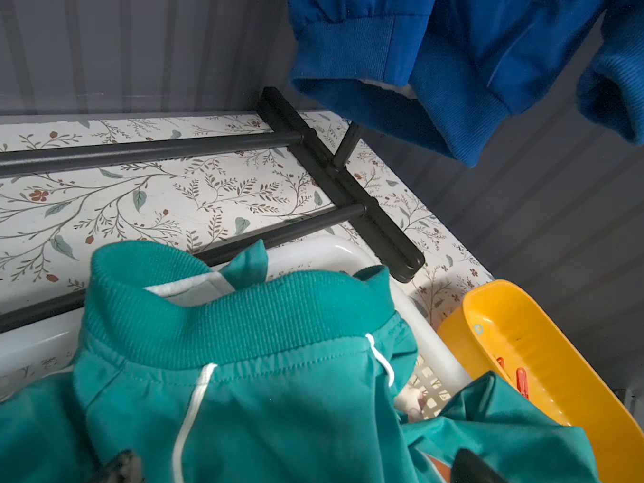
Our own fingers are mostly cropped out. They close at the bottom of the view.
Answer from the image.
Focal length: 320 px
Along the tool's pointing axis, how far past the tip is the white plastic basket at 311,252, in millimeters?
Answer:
~190 millimeters
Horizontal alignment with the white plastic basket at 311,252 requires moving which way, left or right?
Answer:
right
